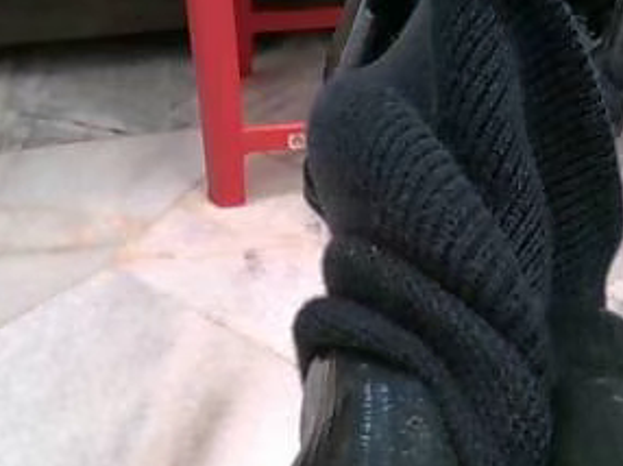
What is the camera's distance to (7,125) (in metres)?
1.542

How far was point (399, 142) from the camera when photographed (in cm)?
7.9

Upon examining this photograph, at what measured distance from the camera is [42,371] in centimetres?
116.2

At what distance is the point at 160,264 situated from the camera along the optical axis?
4.189 feet

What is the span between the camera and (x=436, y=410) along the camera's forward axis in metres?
0.067

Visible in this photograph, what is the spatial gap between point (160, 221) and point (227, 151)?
0.154m

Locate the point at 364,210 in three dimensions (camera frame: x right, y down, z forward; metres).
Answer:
(0.005, -0.002, 0.079)

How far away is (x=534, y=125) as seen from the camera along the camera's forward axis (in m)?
0.089

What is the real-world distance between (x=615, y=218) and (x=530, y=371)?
0.028m

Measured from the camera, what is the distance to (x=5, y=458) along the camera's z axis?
107.3cm

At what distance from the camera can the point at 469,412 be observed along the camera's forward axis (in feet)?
0.218

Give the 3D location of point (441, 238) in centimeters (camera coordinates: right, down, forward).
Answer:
(1.1, 0.0, 7.3)

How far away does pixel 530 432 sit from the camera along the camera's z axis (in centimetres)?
6.6

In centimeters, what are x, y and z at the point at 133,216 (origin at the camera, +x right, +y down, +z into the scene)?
(-26.0, -2.2, 135.2)

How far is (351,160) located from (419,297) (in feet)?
0.056
